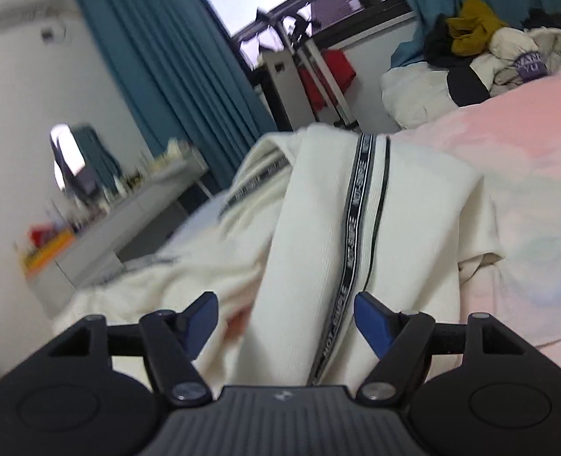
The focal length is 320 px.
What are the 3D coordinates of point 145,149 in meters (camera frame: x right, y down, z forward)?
(-0.994, -0.569, 2.184)

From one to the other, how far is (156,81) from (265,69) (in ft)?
4.518

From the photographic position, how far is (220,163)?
2.100m

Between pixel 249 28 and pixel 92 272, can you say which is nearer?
pixel 92 272

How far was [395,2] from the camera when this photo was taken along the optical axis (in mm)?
1273

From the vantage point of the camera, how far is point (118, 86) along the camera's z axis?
2.027 meters

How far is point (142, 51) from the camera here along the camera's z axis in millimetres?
1802

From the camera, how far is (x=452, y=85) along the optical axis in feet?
3.018

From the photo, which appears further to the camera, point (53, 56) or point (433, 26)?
point (53, 56)

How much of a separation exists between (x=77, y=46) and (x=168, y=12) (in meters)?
0.823

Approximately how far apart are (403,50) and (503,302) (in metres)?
1.382

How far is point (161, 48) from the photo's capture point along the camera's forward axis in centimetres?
177.1

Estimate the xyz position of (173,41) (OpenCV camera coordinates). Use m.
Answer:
(-0.669, -1.150, 1.690)

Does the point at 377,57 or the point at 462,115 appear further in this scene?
the point at 377,57

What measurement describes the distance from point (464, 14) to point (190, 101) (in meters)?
1.652

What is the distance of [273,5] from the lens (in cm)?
161.6

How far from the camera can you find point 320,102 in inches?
56.12

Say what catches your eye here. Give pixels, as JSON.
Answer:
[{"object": "cream garment", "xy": [410, 212]}]
